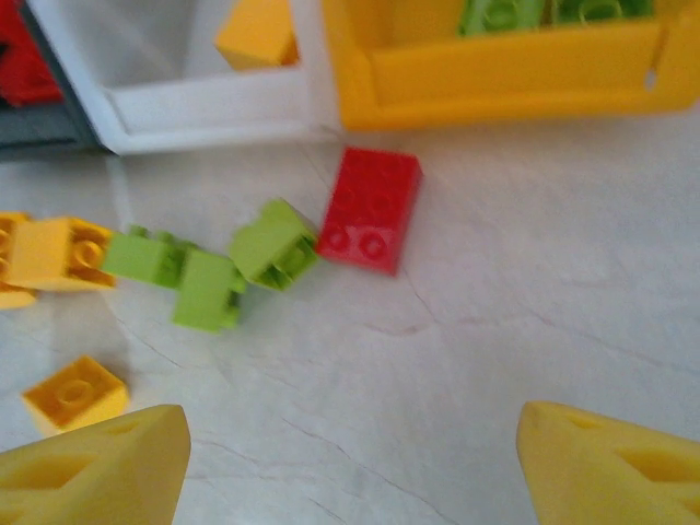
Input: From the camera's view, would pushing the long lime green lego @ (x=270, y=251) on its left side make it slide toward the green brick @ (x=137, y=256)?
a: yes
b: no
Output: b
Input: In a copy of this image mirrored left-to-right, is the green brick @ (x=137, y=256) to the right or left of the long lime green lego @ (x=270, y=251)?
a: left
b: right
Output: b
